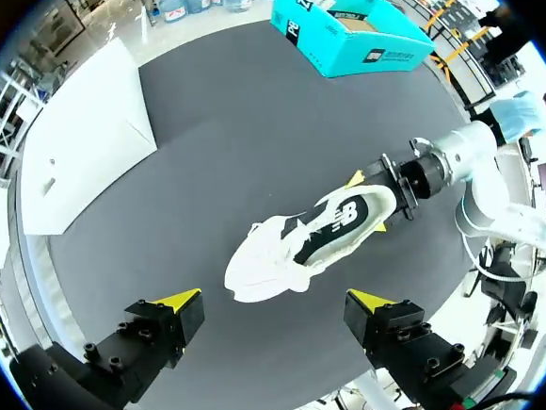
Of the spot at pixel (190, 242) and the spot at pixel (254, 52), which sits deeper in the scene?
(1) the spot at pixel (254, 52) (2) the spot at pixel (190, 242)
1

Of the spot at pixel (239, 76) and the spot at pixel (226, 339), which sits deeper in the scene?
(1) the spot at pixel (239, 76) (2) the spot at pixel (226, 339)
1

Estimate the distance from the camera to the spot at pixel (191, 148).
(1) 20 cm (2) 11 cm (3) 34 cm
3

